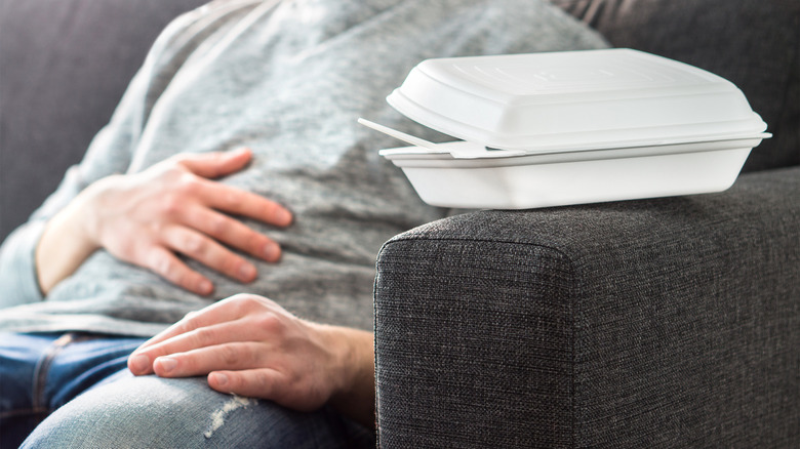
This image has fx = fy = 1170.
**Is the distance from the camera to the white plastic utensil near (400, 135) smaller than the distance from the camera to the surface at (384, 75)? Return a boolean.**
True

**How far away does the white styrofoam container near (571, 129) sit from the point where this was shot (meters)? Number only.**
0.717

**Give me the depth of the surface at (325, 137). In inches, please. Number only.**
40.4

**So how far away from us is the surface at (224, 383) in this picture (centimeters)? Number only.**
77.3

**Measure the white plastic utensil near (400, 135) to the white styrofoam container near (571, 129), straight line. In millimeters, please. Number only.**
106

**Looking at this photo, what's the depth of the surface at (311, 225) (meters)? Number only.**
0.996

